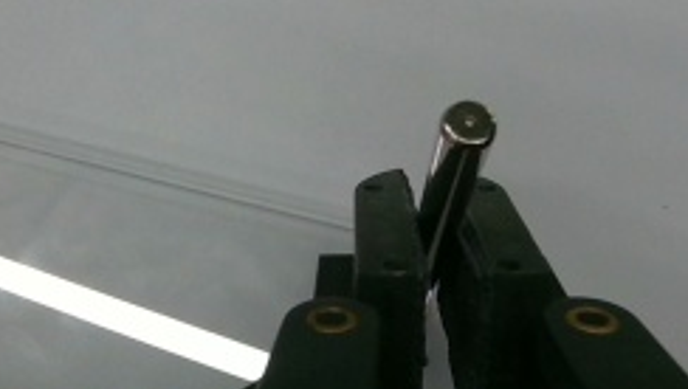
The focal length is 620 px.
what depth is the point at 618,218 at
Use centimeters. 13.4 cm
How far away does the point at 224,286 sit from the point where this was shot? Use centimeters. 12.7 cm
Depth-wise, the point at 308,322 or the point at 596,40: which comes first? The point at 308,322
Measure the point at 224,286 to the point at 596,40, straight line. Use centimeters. 11.3 cm
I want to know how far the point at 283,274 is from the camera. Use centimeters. 12.8 cm
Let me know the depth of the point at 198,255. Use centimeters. 13.0 cm
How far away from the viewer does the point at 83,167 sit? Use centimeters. 13.9 cm
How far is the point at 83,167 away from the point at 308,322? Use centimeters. 9.0 cm
